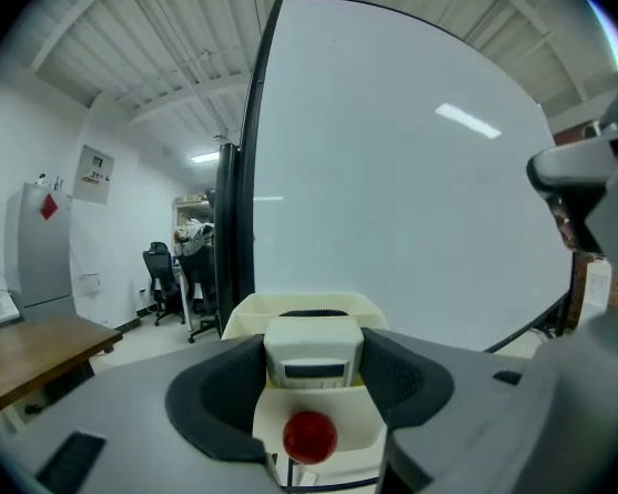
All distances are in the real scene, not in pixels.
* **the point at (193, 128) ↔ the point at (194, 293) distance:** 276.7 cm
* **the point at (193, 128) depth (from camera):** 211.2 cm
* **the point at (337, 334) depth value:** 7.5 cm
